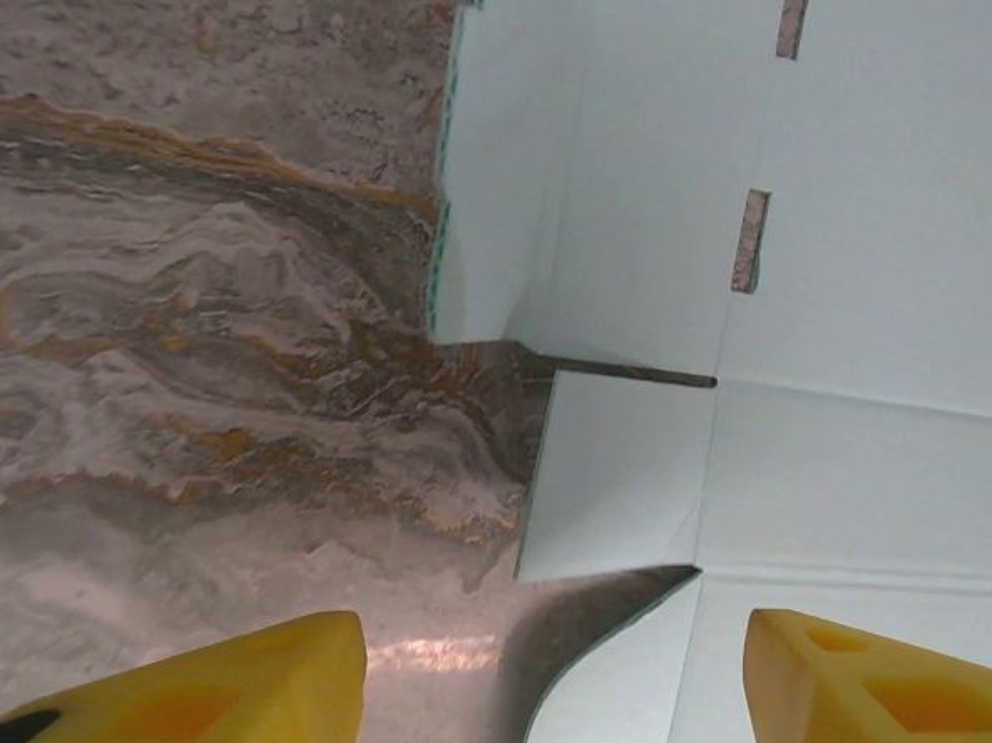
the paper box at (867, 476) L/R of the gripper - Right.
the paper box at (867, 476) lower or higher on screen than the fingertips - Higher.
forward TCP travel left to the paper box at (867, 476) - 0.06 m.
